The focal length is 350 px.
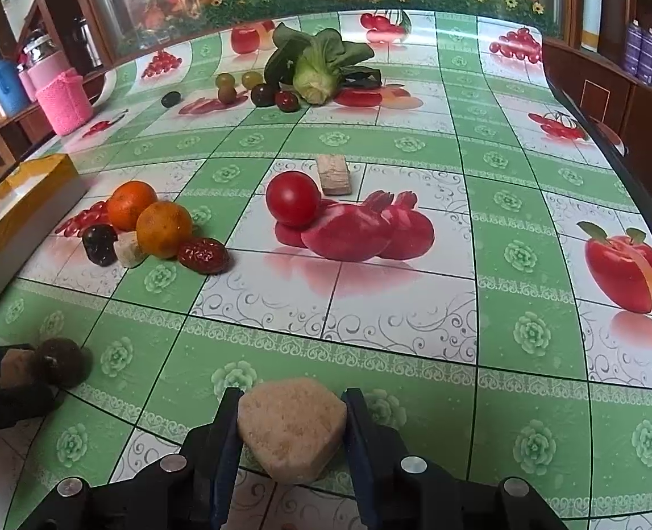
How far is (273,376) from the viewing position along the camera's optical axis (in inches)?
5.26

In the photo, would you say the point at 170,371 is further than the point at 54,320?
No

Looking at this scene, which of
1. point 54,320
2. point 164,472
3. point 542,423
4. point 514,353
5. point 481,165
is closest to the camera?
point 164,472

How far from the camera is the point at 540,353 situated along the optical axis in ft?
0.420

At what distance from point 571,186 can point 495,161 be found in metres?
0.063

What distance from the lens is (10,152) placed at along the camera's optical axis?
1378mm

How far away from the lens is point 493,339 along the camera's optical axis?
0.446 ft

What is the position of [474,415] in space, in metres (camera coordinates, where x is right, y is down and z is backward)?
(0.058, 0.055, -0.115)

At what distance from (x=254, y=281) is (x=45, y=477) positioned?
14.4cm

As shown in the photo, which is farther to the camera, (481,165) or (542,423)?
(481,165)

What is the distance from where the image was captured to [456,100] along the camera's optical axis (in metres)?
0.312

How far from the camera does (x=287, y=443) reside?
0.086 m

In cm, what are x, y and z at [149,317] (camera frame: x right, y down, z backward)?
(-8.9, 2.5, -15.9)

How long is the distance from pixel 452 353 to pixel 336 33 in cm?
34.0

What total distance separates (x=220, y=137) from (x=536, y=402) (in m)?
0.295

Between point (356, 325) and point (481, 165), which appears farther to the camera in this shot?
point (481, 165)

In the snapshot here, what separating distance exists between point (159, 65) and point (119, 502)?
65.6 cm

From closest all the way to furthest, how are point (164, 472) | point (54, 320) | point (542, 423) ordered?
point (164, 472)
point (542, 423)
point (54, 320)

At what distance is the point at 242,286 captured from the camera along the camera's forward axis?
0.167 m

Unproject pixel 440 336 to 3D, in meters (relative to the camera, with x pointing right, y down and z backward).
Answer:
(0.049, 0.029, -0.139)

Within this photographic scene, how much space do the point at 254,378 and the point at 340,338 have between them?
1.54 inches

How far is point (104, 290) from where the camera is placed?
0.175 meters

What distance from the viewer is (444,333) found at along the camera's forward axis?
140mm
